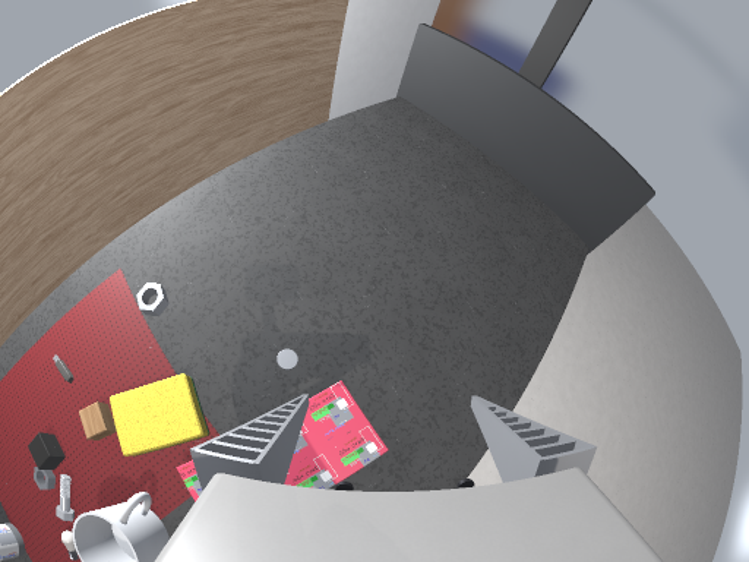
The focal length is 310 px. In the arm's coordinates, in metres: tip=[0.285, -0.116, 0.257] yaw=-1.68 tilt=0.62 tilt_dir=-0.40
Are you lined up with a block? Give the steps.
Block: at (97, 422)
Spot straight below the gripper: (348, 418)
Gap right in the image ≈ -0.302 m
Gap up in the image ≈ -0.058 m
Image right, in the arm's axes = (cos(yaw), sin(yaw)) = (cos(-1.68), sin(-1.68)) = (-0.109, -0.994)
Image up, in the arm's axes = (-sin(yaw), cos(yaw)) = (0.994, -0.109)
Move = gap right × image right + gap up × image up = -0.302 × (-0.109, -0.994) + (-0.058) × (0.994, -0.109) = (-0.025, 0.307) m
Target = tip + move = (0.285, -0.116) + (-0.025, 0.307) = (0.260, 0.191) m
Length of the move = √((-0.025)² + 0.307²) = 0.308 m
Lined up (within 0.02 m)? 0.308 ≥ 0.02, so no
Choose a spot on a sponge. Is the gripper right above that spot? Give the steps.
Sponge: at (158, 416)
Spot straight below the gripper: (348, 418)
Gap right in the image ≈ -0.213 m
Gap up in the image ≈ -0.028 m
Image right, in the arm's axes = (cos(yaw), sin(yaw)) = (cos(-1.68), sin(-1.68)) = (-0.109, -0.994)
Image up, in the arm's axes = (-sin(yaw), cos(yaw)) = (0.994, -0.109)
Move = gap right × image right + gap up × image up = -0.213 × (-0.109, -0.994) + (-0.028) × (0.994, -0.109) = (-0.005, 0.215) m
Target = tip + move = (0.285, -0.116) + (-0.005, 0.215) = (0.280, 0.099) m
Length of the move = √((-0.005)² + 0.215²) = 0.215 m
Lined up (within 0.02 m)? 0.215 ≥ 0.02, so no
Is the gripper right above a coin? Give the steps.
Coin: at (287, 359)
Spot straight below the gripper: (348, 418)
Gap right in the image ≈ -0.073 m
Gap up in the image ≈ 0.067 m
Image right, in the arm's axes = (cos(yaw), sin(yaw)) = (cos(-1.68), sin(-1.68)) = (-0.109, -0.994)
Image up, in the arm's axes = (-sin(yaw), cos(yaw)) = (0.994, -0.109)
Move = gap right × image right + gap up × image up = -0.073 × (-0.109, -0.994) + 0.067 × (0.994, -0.109) = (0.075, 0.065) m
Target = tip + move = (0.285, -0.116) + (0.075, 0.065) = (0.360, -0.051) m
Length of the move = √(0.075² + 0.065²) = 0.099 m
Lined up (within 0.02 m)? 0.099 ≥ 0.02, so no
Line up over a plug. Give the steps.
Plug: at (63, 369)
Spot straight below the gripper: (348, 418)
Gap right in the image ≈ -0.394 m
Gap up in the image ≈ -0.009 m, after correcting for the viewing angle (in raw pixels, the point is above the landing spot)
Image right, in the arm's axes = (cos(yaw), sin(yaw)) = (cos(-1.68), sin(-1.68)) = (-0.109, -0.994)
Image up, in the arm's axes = (-sin(yaw), cos(yaw)) = (0.994, -0.109)
Move = gap right × image right + gap up × image up = -0.394 × (-0.109, -0.994) + (-0.009) × (0.994, -0.109) = (0.034, 0.393) m
Target = tip + move = (0.285, -0.116) + (0.034, 0.393) = (0.319, 0.277) m
Length of the move = √(0.034² + 0.393²) = 0.394 m
Lined up before moving (within 0.02 m)? 0.394 ≥ 0.02, so no
